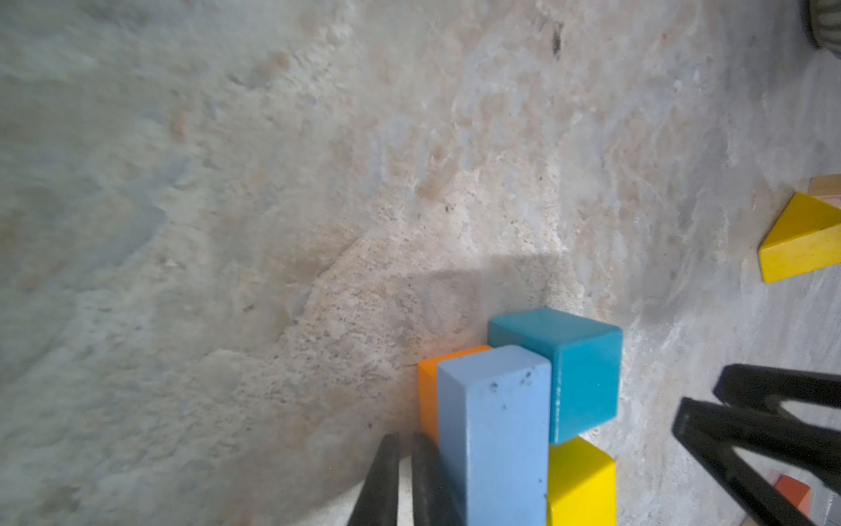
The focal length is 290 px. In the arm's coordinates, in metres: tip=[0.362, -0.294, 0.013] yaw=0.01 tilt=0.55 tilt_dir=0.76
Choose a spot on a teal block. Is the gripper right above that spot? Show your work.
Teal block: pixel (579, 342)
Where the gripper would land: (397, 441)
Error right in the image ≈ 0.043 m
Error up in the image ≈ 0.035 m
Image right, in the arm's axes = (cos(yaw), sin(yaw)) = (cos(0.01), sin(0.01)) = (1.000, 0.010)
Image up, in the arm's axes = (-sin(yaw), cos(yaw)) = (-0.010, 1.000)
Move = error right × image right + error up × image up = 0.043 × (1.000, 0.010) + 0.035 × (-0.010, 1.000) = (0.043, 0.035) m
New position = tip + move = (0.362, -0.294) + (0.043, 0.035) = (0.405, -0.259) m
Distance to move = √(0.043² + 0.035²) = 0.055 m
Lined up (within 0.02 m)? 0.055 ≥ 0.02, so no
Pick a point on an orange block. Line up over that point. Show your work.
Orange block: pixel (427, 367)
Where the gripper would land: (397, 441)
Error right in the image ≈ 0.007 m
Error up in the image ≈ 0.025 m
Image right, in the arm's axes = (cos(yaw), sin(yaw)) = (cos(0.01), sin(0.01)) = (1.000, 0.010)
Image up, in the arm's axes = (-sin(yaw), cos(yaw)) = (-0.010, 1.000)
Move = error right × image right + error up × image up = 0.007 × (1.000, 0.010) + 0.025 × (-0.010, 1.000) = (0.007, 0.025) m
New position = tip + move = (0.362, -0.294) + (0.007, 0.025) = (0.369, -0.269) m
Distance to move = √(0.007² + 0.025²) = 0.026 m
Lined up already (within 0.02 m)? 0.026 ≥ 0.02, so no
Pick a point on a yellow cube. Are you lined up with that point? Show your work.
Yellow cube: pixel (582, 468)
Where the gripper would land: (397, 441)
Error right in the image ≈ 0.053 m
Error up in the image ≈ -0.007 m
Image right, in the arm's axes = (cos(yaw), sin(yaw)) = (cos(0.01), sin(0.01)) = (1.000, 0.010)
Image up, in the arm's axes = (-sin(yaw), cos(yaw)) = (-0.010, 1.000)
Move = error right × image right + error up × image up = 0.053 × (1.000, 0.010) + (-0.007) × (-0.010, 1.000) = (0.053, -0.006) m
New position = tip + move = (0.362, -0.294) + (0.053, -0.006) = (0.415, -0.300) m
Distance to move = √(0.053² + (-0.006)²) = 0.053 m
Lined up (within 0.02 m)? 0.053 ≥ 0.02, so no
